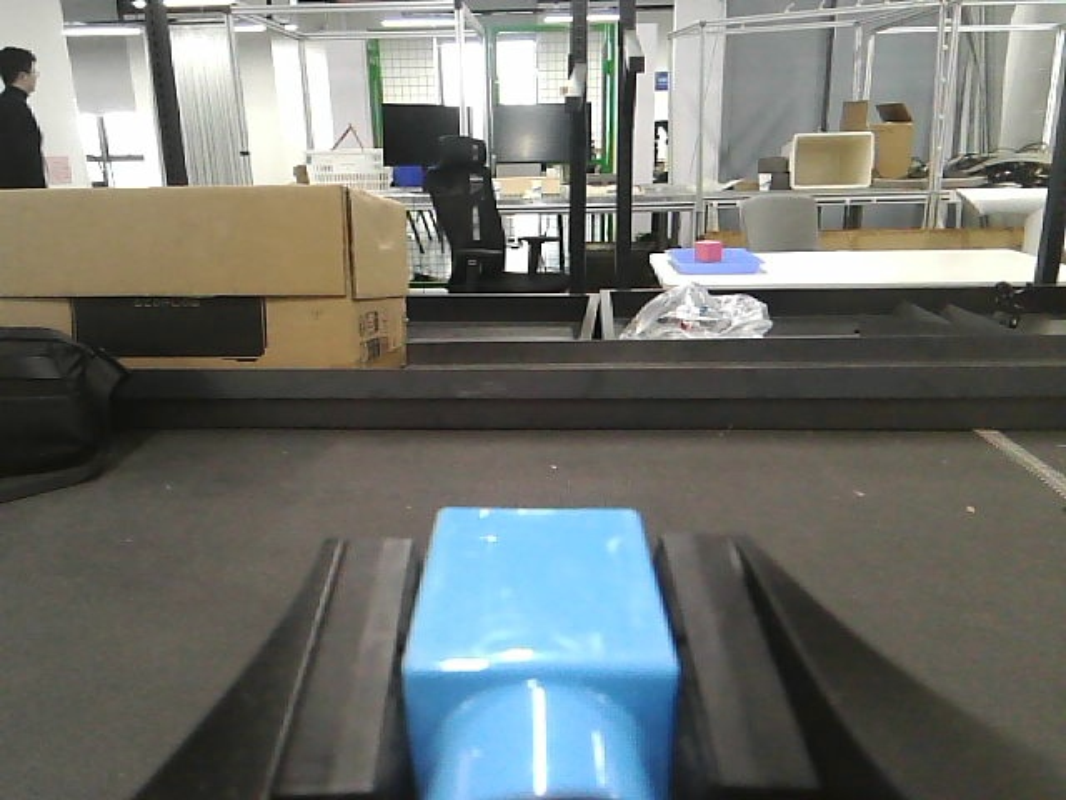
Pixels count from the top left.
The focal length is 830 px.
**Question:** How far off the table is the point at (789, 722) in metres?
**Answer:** It's 0.293 metres up.

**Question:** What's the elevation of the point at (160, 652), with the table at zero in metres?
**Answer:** Its height is 0.000 metres.

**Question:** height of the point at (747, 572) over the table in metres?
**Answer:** Its height is 0.295 metres.

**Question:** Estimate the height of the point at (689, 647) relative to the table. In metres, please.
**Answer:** It's 0.295 metres up.

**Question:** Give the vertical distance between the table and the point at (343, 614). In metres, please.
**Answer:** Its height is 0.296 metres.

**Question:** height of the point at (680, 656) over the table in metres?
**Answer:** Its height is 0.294 metres.

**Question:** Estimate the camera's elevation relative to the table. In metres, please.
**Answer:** The camera is at 0.348 metres.

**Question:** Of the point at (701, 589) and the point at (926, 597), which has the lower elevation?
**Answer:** The point at (926, 597) is lower.

